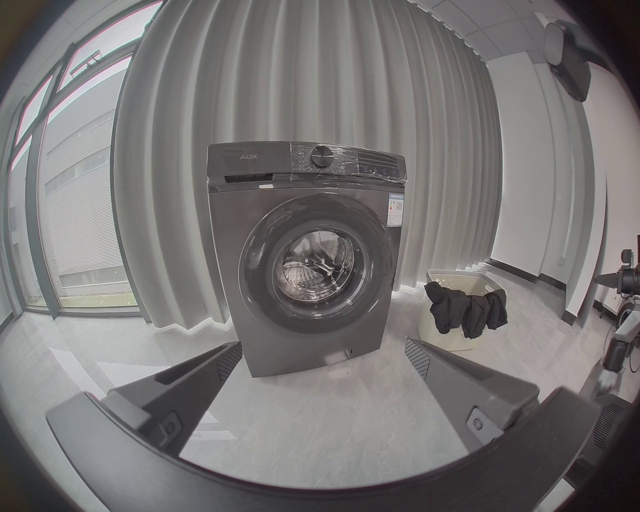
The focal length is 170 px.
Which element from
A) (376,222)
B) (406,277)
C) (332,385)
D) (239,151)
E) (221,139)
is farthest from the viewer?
(406,277)

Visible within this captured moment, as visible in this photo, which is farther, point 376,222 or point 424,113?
point 424,113

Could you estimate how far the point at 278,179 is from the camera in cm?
40.8

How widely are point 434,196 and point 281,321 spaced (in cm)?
135.7

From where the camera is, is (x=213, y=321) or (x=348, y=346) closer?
(x=348, y=346)

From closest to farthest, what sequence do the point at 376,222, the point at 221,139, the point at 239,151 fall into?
the point at 239,151
the point at 376,222
the point at 221,139

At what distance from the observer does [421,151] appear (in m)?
0.986

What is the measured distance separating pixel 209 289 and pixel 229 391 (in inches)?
20.48

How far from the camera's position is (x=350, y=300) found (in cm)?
57.5

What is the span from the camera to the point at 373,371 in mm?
650

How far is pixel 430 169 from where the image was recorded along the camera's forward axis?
1001mm

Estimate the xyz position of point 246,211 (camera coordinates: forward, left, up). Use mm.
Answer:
(413, 186, 113)

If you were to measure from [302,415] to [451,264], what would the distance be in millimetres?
1750

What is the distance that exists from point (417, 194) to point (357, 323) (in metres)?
1.013

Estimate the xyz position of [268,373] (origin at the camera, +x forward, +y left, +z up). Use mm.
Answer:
(608, 208, -477)

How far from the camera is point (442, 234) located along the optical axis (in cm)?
128.5

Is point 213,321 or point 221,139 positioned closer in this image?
point 221,139

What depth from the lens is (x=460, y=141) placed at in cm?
101.8

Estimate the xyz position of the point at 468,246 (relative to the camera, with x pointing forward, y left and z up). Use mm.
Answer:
(1446, -1533, 95)

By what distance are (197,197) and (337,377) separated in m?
1.009

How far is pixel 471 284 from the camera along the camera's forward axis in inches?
30.42

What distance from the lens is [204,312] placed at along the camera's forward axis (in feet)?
2.946

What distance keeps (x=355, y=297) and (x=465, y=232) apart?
1.584 metres
